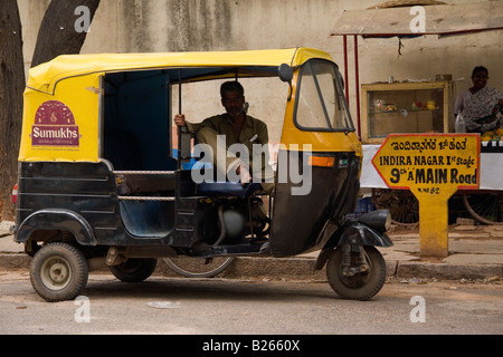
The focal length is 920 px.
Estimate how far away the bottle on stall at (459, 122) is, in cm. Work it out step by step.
Opposite edges: (460, 112), (460, 133)
Actual span ~ 26.7 cm
Span in the image = 133 - 112 = 21 px
Distance = focal length * actual span / span in the image = 920 * 26.7 / 21 = 1169.7 cm
